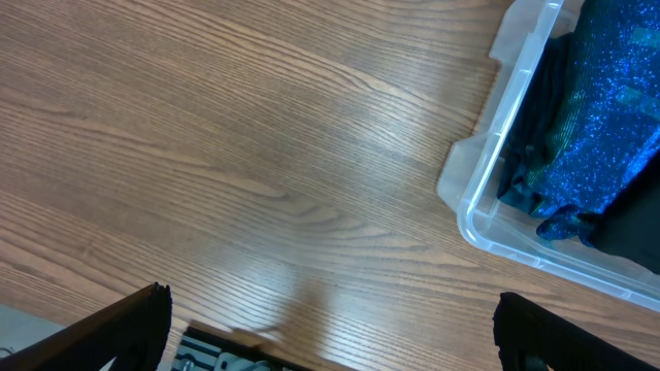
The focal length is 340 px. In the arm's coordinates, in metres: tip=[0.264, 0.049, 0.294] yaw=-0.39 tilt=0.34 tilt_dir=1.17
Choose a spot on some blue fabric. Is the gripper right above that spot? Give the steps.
Blue fabric: pixel (604, 113)
Going straight down, the gripper lands at: (330, 186)
Gap right in the image ≈ 0.220 m
Gap up in the image ≈ 0.074 m
Image right, in the arm's axes = (cos(yaw), sin(yaw)) = (cos(-0.39), sin(-0.39)) = (0.925, -0.380)
Image up, in the arm's axes = (-sin(yaw), cos(yaw)) = (0.380, 0.925)
Move = gap right · image right + gap up · image up = 0.220 · (0.925, -0.380) + 0.074 · (0.380, 0.925) = (0.232, -0.015) m
Target = tip + move = (0.264, 0.049) + (0.232, -0.015) = (0.496, 0.034) m
Length of the move = √(0.232² + (-0.015)²) = 0.232 m
Lined up (within 0.02 m)? 0.232 ≥ 0.02, so no
